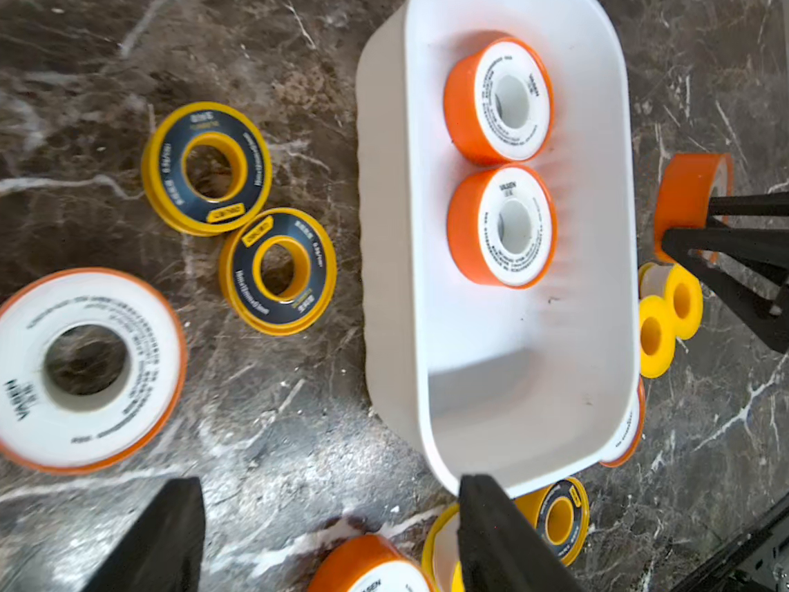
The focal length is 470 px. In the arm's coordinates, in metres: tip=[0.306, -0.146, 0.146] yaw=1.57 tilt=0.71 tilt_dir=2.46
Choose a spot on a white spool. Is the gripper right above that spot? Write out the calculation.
White spool: pixel (63, 432)
Going straight down, the gripper lands at: (187, 367)
Error right in the picture ≈ -0.049 m
Error up in the picture ≈ -0.013 m
Picture right, in the arm's axes = (cos(yaw), sin(yaw)) = (cos(1.57), sin(1.57)) = (0.001, 1.000)
Picture up, in the arm's axes = (-sin(yaw), cos(yaw)) = (-1.000, 0.001)
Move = error right * picture right + error up * picture up = -0.049 * (0.001, 1.000) + (-0.013) * (-1.000, 0.001) = (0.013, -0.049) m
Goal = tip + move = (0.306, -0.146) + (0.013, -0.049) = (0.319, -0.195) m
Distance to move = sqrt(0.013^2 + (-0.049)^2) = 0.051 m
Lined up (within 0.02 m)? 0.051 >= 0.02, so no
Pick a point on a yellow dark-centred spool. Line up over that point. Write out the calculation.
Yellow dark-centred spool: pixel (202, 124)
Going straight down, the gripper lands at: (187, 367)
Error right in the picture ≈ 0.000 m
Error up in the picture ≈ 0.102 m
Picture right, in the arm's axes = (cos(yaw), sin(yaw)) = (cos(1.57), sin(1.57)) = (0.001, 1.000)
Picture up, in the arm's axes = (-sin(yaw), cos(yaw)) = (-1.000, 0.001)
Move = error right * picture right + error up * picture up = 0.000 * (0.001, 1.000) + 0.102 * (-1.000, 0.001) = (-0.102, 0.000) m
Goal = tip + move = (0.306, -0.146) + (-0.102, 0.000) = (0.204, -0.146) m
Distance to move = sqrt((-0.102)^2 + 0.000^2) = 0.102 m
Lined up already (within 0.02 m)? 0.102 >= 0.02, so no
